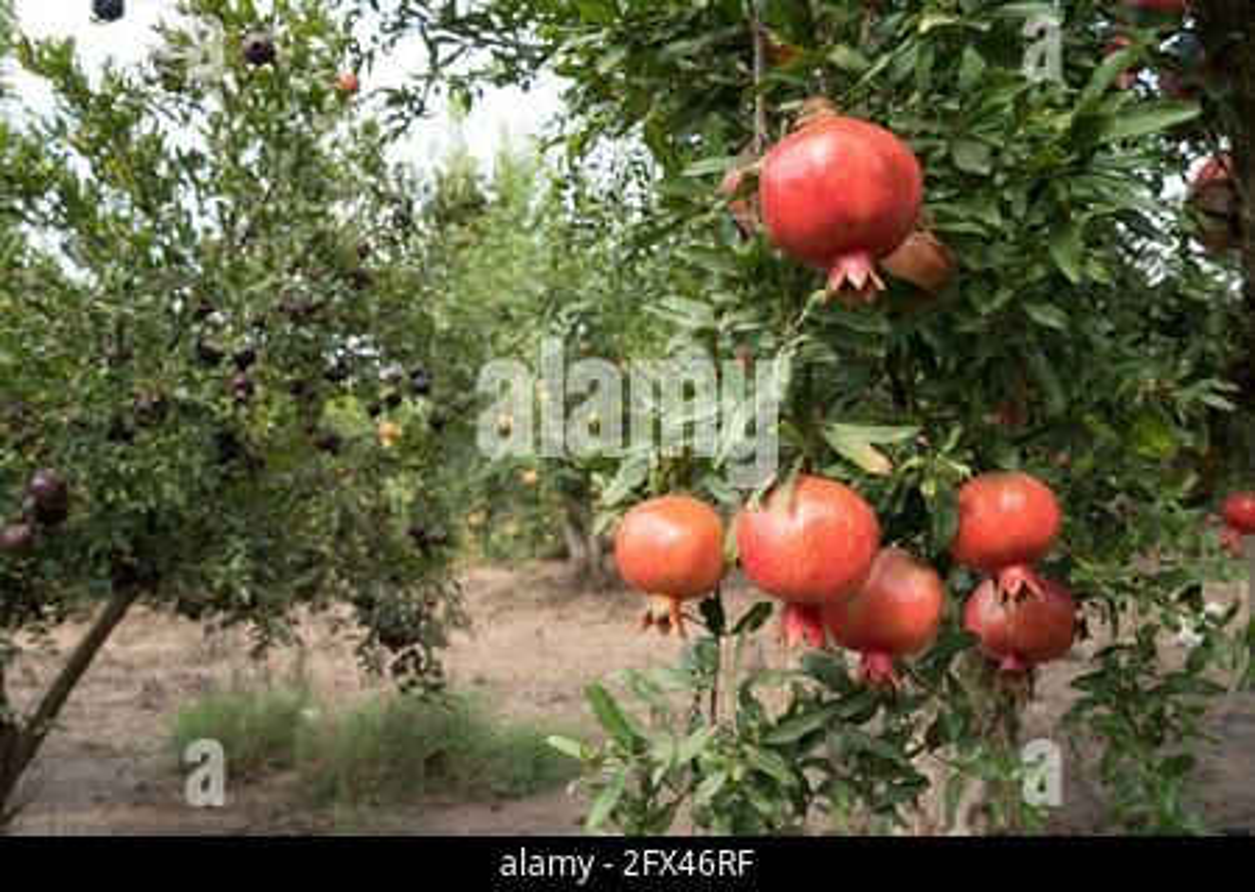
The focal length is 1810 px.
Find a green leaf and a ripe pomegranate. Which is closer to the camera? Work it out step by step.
Green leaf: at (1147, 121), depth ≈ 110.3 cm
Ripe pomegranate: at (840, 196), depth ≈ 94.6 cm
Depths: 94.6 < 110.3
Closer to the camera: ripe pomegranate
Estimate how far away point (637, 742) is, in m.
1.22
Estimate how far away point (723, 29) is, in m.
1.16
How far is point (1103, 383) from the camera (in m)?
1.20
